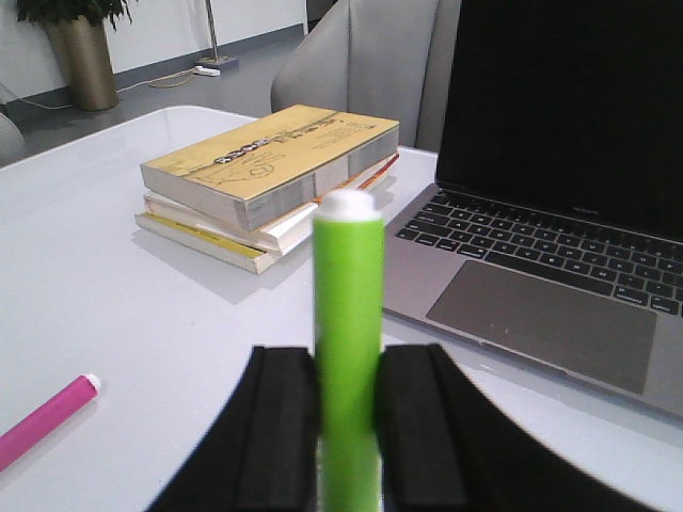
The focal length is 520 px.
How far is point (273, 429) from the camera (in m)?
0.087
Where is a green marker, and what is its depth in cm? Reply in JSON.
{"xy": [347, 223], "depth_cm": 9.7}
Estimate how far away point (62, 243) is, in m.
0.491
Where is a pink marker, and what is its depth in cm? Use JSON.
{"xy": [56, 411], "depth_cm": 30.6}
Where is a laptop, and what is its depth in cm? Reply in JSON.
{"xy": [539, 250], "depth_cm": 43.9}
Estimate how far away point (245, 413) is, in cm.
8.9
